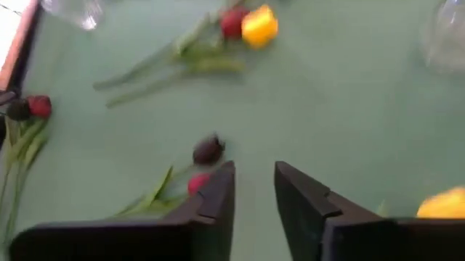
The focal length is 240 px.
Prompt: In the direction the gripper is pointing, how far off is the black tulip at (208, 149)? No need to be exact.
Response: 7 inches.

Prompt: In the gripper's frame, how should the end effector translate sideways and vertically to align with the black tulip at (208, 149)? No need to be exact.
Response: Left by 2 inches; down by 3 inches.

